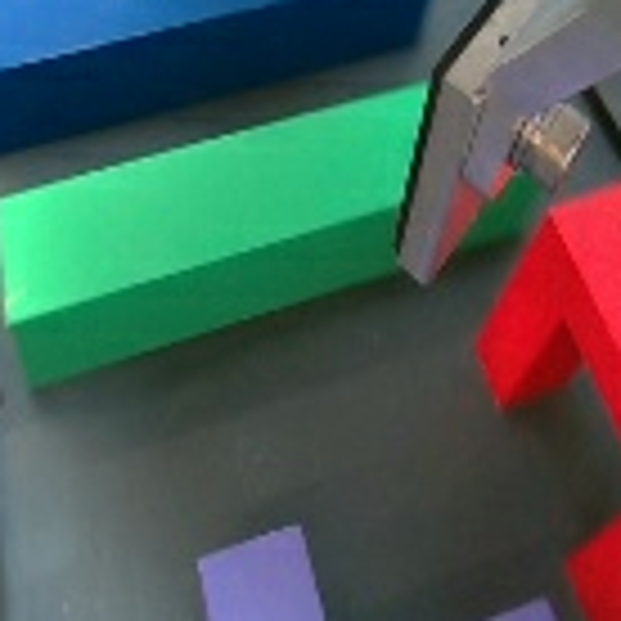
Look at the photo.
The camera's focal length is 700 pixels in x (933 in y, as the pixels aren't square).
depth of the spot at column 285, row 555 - 20.4 centimetres
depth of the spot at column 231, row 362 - 25.7 centimetres
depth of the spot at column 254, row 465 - 24.4 centimetres
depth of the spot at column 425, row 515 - 24.7 centimetres
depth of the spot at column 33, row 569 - 22.0 centimetres
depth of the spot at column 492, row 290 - 28.5 centimetres
